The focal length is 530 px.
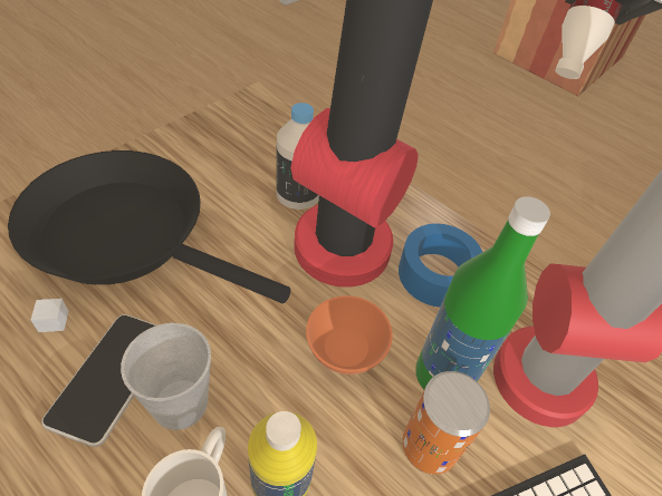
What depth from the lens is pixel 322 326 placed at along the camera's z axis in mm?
676

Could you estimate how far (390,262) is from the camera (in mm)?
770

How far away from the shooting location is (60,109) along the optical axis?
198.5cm

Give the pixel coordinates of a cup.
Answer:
(169, 373)

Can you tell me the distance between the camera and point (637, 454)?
2.020 feet

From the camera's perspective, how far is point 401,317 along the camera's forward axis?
712mm

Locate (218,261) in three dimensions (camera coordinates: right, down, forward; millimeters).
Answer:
(-141, 16, 676)

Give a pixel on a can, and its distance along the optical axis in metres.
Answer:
[444,421], 0.497 metres

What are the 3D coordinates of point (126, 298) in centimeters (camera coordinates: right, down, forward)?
(-26.2, 6.4, 69.8)

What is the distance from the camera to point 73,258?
726mm

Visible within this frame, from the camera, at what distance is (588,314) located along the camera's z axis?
49.6 cm

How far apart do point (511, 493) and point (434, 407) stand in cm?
15.7

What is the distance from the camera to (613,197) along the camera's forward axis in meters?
1.940

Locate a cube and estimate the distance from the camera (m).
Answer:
[49,314], 0.643 m

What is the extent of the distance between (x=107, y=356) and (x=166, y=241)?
0.184 metres

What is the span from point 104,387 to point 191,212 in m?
0.264
